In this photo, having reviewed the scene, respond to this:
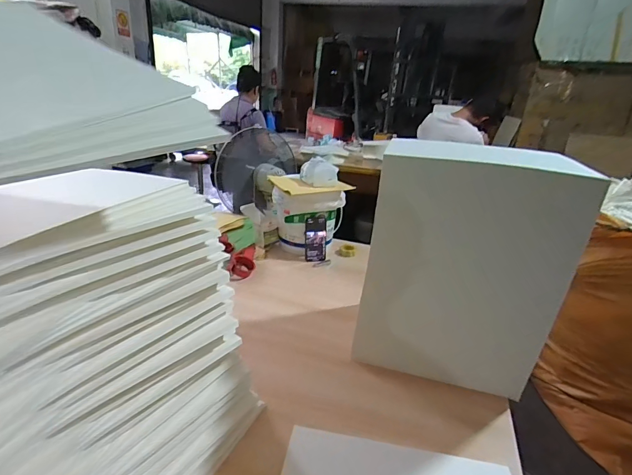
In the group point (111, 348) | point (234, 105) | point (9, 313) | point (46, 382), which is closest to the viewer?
point (9, 313)

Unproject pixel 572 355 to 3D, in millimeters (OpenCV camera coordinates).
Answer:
(1369, 626, 1941)

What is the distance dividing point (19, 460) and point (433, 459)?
1.921ft

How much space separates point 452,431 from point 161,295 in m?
0.603

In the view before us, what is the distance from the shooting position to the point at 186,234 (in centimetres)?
50.5

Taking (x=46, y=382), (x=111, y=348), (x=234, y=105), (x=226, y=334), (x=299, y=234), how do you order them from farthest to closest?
(x=234, y=105), (x=299, y=234), (x=226, y=334), (x=111, y=348), (x=46, y=382)

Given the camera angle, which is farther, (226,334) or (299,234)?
(299,234)

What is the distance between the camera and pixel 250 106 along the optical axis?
99.76 inches

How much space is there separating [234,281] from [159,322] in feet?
2.090

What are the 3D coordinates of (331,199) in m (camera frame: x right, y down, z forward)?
(0.053, -0.132, 1.268)

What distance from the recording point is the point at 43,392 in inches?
14.56

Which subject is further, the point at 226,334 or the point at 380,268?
the point at 380,268

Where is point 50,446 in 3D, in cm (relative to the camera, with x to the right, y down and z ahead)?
(-28.1, 22.1, 38.5)

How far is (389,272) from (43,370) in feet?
1.884

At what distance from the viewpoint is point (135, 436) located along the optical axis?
0.481m

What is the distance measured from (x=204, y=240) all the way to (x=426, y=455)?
522 mm

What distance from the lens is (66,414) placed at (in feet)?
1.300

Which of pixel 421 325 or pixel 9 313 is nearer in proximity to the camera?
pixel 9 313

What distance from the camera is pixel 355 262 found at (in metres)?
1.316

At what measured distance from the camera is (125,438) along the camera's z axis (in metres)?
0.470

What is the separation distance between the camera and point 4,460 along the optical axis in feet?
1.113

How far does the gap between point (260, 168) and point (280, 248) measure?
45.5 centimetres

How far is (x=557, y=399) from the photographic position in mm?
1952
